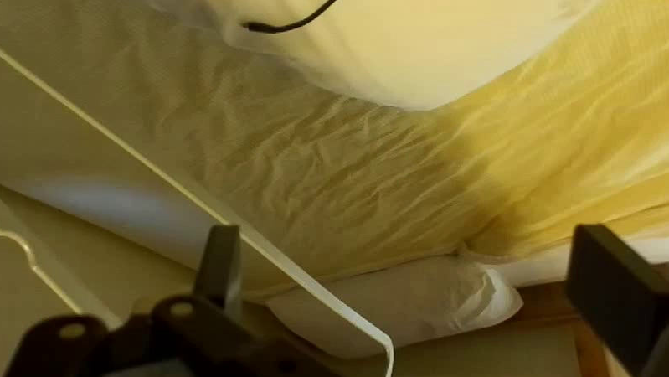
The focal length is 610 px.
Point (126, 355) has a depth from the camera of 0.4 ft.
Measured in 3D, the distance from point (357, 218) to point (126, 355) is 4.8 ft.
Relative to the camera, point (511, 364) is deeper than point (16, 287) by 2.1 ft.
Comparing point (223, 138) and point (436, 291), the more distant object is point (436, 291).
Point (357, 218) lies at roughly 5.1 ft from the camera.
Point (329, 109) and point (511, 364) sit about 4.3 ft from each other.
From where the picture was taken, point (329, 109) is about 3.7 ft away.
